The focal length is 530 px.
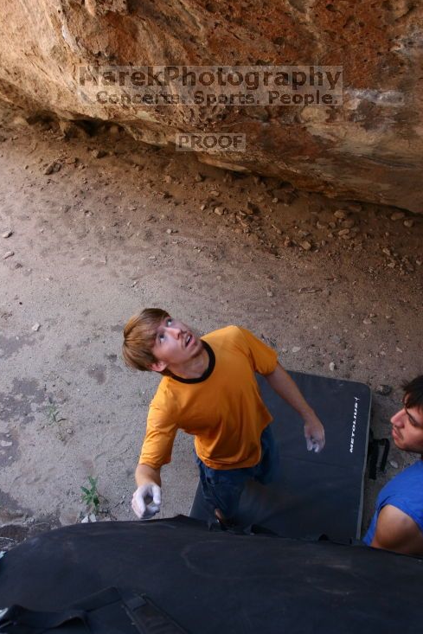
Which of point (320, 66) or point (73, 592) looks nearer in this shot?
point (73, 592)

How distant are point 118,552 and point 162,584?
0.20 m

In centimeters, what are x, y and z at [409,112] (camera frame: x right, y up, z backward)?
(93, 96, -250)

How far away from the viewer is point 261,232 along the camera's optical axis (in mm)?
4198

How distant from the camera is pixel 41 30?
3166 millimetres

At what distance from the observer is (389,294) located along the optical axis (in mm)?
3697

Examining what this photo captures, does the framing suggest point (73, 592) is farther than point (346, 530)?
No

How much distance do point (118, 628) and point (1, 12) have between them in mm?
3667

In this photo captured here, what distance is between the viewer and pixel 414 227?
13.3 ft

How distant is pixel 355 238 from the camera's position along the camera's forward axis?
4.04m

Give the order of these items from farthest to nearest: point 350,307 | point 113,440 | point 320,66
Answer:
point 350,307
point 113,440
point 320,66

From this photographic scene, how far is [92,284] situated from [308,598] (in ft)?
10.4

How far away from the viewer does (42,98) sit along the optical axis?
13.6 feet

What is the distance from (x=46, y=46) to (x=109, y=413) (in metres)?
2.24

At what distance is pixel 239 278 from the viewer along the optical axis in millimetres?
3925

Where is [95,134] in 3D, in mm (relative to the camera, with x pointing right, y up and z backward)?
(-1135, 1787, -5228)

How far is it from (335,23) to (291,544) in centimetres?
196

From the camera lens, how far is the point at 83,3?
8.29 ft

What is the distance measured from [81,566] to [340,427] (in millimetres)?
1952

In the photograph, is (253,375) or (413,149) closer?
(253,375)

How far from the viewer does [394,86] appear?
2391 mm

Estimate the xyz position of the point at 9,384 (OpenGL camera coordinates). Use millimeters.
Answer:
(-1291, -432, -3421)

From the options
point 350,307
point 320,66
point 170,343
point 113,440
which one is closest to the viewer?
point 170,343
